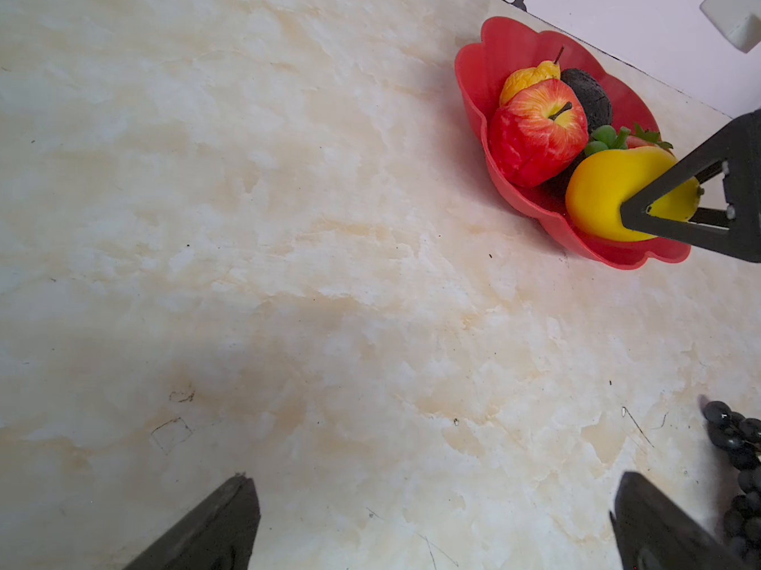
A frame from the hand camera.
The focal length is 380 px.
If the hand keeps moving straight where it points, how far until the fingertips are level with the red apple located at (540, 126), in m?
0.230
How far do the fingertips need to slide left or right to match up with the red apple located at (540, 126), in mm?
right: 79
